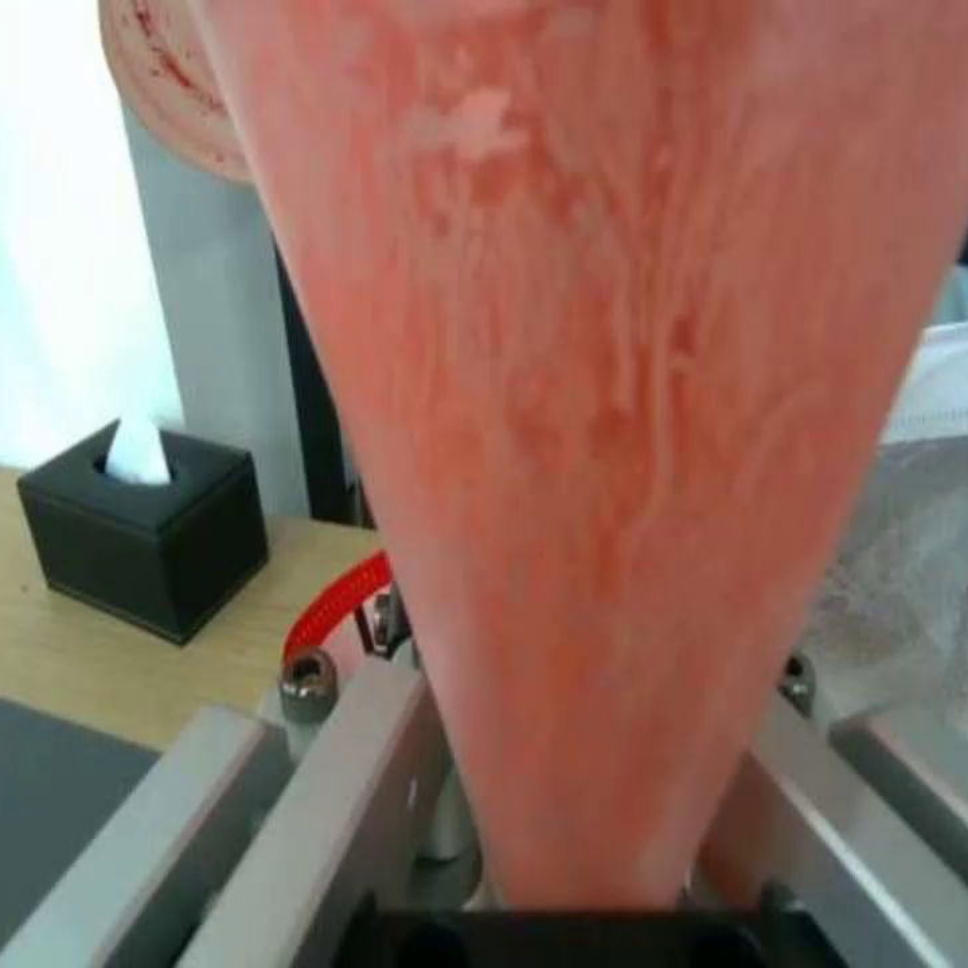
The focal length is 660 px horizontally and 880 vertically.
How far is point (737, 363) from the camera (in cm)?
4.7
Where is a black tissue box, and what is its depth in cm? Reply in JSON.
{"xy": [157, 555], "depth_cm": 55.3}
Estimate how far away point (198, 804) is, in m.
0.071
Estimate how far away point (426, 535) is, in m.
0.057
